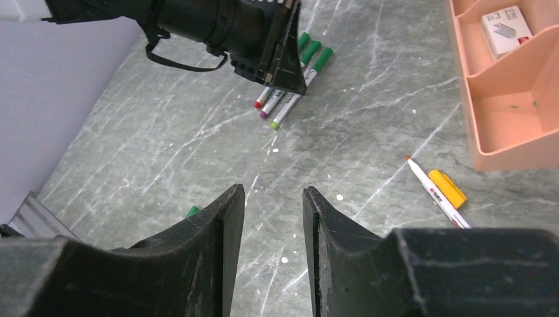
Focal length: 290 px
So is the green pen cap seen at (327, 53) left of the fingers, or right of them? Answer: Right.
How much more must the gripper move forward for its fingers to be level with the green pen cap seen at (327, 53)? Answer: 11.4 in.
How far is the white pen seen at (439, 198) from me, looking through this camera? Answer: 10.9 in.
